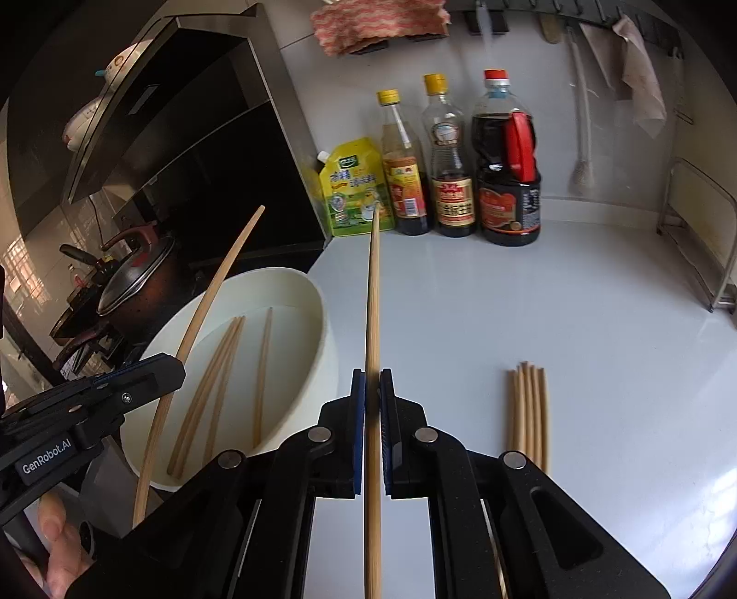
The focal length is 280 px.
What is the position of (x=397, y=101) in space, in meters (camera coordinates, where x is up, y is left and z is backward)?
(0.309, -0.040, -0.326)

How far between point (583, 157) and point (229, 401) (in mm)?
616

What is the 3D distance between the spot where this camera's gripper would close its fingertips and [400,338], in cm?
18.8

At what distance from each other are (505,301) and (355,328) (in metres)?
0.185

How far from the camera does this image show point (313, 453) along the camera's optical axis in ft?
0.235

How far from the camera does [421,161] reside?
1.255 ft

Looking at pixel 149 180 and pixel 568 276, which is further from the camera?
pixel 149 180

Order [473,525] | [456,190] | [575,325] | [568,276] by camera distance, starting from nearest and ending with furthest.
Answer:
[473,525] < [575,325] < [568,276] < [456,190]

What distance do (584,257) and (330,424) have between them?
42.1 centimetres

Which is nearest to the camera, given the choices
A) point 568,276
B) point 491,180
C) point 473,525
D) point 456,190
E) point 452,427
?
point 473,525

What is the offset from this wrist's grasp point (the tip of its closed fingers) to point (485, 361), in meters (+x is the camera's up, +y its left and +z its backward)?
(-0.010, -0.113, -0.133)

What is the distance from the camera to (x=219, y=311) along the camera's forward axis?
1.233ft

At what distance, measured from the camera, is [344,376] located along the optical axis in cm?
29.7

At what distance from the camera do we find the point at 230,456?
2.55 inches

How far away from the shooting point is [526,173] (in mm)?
298

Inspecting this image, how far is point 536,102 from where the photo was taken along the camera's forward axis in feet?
0.945

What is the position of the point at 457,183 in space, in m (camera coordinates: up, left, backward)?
(0.190, -0.126, -0.367)

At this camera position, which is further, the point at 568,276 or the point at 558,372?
the point at 568,276

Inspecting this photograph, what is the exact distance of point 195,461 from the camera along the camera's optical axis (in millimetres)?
224

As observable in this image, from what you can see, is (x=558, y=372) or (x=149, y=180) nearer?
(x=558, y=372)

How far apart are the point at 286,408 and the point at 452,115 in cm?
41.3

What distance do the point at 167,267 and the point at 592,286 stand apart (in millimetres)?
608

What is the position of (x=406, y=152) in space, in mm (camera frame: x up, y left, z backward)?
(241, -53, -371)

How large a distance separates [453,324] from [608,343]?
7.26 inches

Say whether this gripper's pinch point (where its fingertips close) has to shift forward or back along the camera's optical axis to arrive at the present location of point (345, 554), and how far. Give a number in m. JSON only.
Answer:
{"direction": "forward", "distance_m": 0.034}

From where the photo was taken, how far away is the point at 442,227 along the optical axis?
43.7cm

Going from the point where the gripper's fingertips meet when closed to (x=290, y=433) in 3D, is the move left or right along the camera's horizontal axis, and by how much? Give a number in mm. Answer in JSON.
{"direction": "left", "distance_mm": 59}
